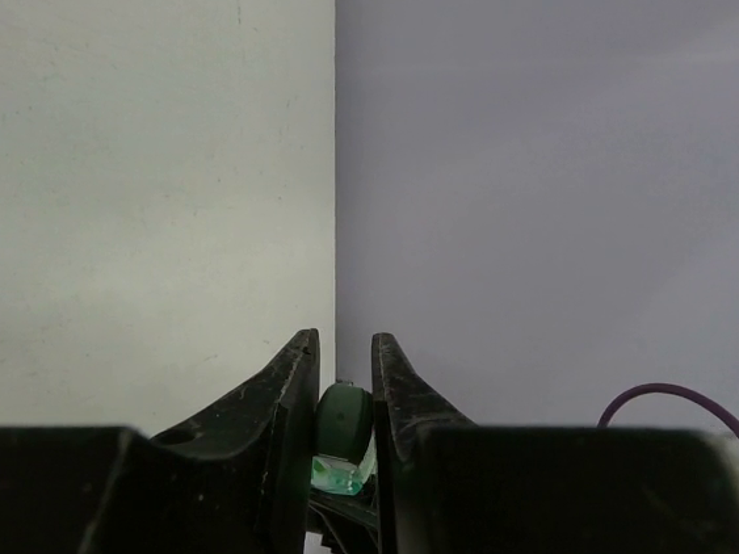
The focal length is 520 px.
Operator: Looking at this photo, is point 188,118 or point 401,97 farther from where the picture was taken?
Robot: Point 401,97 is the farther one.
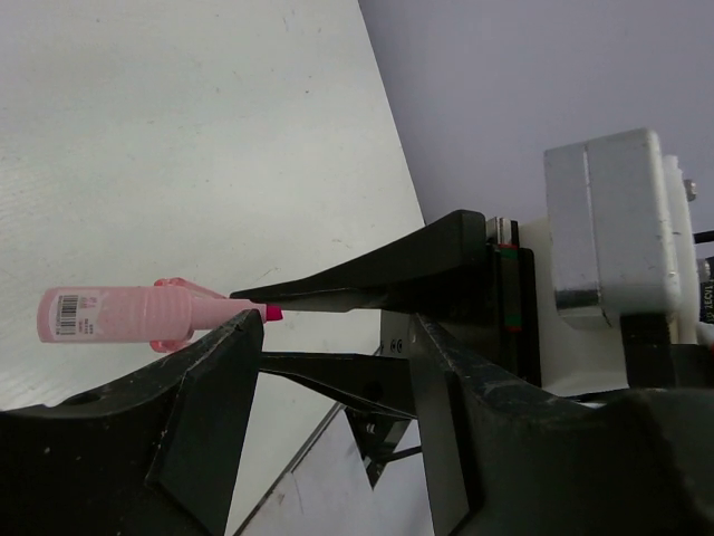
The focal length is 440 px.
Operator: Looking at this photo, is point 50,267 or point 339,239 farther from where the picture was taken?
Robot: Point 339,239 is the farther one.
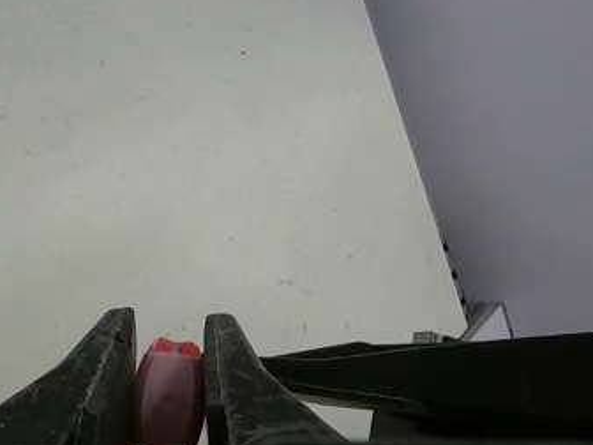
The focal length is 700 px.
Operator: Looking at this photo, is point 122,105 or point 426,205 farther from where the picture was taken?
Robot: Point 426,205 is the farther one.
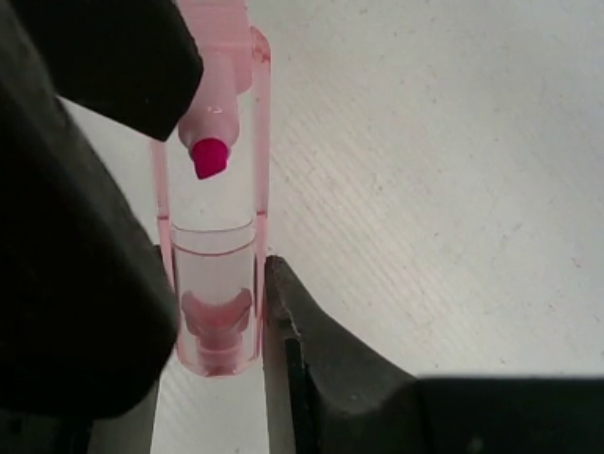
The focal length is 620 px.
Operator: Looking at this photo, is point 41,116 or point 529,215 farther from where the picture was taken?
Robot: Point 529,215 is the farther one.
